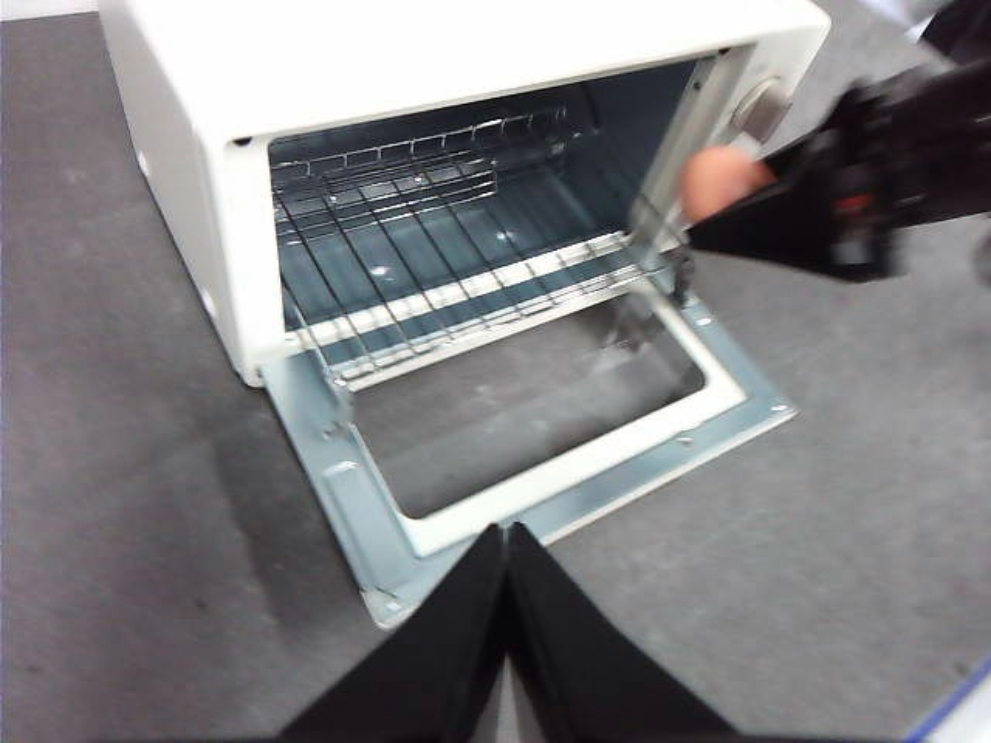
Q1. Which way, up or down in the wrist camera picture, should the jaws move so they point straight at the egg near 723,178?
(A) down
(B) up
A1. (B)

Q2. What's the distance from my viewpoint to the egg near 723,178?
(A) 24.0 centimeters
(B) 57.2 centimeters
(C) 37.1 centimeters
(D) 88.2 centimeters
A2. (C)

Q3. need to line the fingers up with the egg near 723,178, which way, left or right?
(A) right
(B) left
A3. (A)

